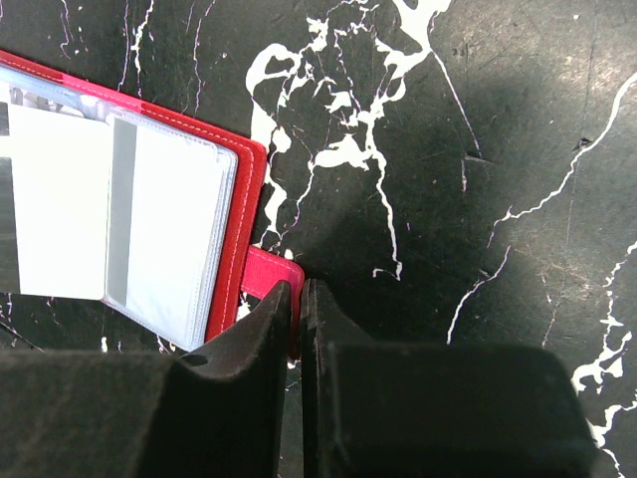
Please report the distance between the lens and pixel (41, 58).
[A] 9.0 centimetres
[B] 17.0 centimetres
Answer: B
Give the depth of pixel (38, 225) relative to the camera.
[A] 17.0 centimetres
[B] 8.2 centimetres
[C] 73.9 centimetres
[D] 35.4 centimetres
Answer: A
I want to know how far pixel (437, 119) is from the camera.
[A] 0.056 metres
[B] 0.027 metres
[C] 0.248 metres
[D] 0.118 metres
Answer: D
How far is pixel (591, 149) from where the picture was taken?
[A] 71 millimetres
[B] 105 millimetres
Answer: B
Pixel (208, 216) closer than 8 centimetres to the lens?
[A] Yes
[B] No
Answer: B
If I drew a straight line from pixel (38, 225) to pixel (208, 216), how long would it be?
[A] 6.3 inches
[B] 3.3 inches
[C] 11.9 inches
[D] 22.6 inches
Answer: B
